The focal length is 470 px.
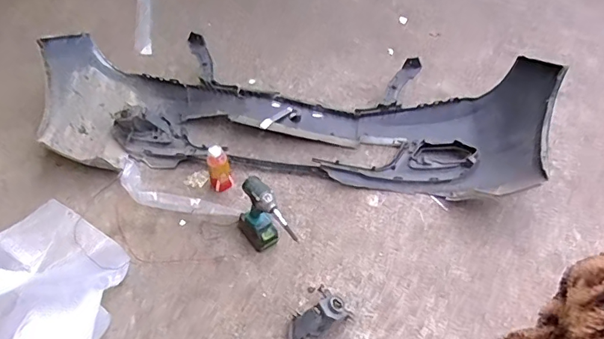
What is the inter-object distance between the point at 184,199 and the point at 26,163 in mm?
640

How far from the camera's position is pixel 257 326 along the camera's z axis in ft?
4.598

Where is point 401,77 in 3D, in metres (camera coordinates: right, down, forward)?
(0.415, -0.382, 1.962)

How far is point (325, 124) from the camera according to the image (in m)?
1.884

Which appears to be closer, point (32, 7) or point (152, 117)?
point (152, 117)

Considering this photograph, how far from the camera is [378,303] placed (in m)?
1.464

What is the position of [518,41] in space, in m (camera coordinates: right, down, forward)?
(1.057, -0.626, 2.294)

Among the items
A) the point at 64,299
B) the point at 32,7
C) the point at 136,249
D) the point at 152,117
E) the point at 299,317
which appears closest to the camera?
the point at 64,299

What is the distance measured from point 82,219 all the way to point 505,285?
143.2cm

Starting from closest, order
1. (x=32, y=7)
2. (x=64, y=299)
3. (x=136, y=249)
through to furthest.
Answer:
(x=64, y=299) < (x=136, y=249) < (x=32, y=7)

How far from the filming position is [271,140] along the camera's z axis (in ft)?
5.993

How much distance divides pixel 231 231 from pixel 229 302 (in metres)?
0.243

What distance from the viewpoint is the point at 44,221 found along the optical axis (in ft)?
5.194

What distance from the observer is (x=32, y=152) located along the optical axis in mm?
1777

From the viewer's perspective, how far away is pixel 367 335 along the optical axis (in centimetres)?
140.8

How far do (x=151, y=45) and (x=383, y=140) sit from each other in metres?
1.159

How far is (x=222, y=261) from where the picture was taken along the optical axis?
153.0 centimetres

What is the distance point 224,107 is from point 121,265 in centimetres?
72.7

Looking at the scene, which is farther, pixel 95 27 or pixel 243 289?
pixel 95 27

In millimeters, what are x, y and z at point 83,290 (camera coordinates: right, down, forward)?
(-590, 327, 1270)

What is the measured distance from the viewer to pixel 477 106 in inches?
73.26

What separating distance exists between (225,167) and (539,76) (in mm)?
1182

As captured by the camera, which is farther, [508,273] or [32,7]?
[32,7]
